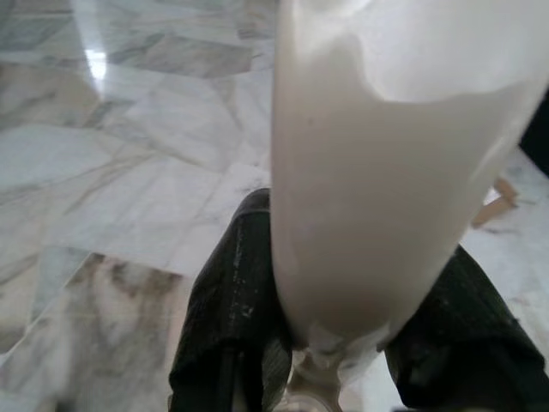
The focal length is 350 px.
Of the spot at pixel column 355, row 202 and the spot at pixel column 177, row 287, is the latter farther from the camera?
yes
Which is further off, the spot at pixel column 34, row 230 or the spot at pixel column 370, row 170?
the spot at pixel column 34, row 230
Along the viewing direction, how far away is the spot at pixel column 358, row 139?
65 millimeters
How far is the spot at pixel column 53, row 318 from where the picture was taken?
734 millimeters
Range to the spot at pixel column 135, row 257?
831 millimeters
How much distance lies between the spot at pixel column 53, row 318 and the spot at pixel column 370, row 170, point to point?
866 millimeters
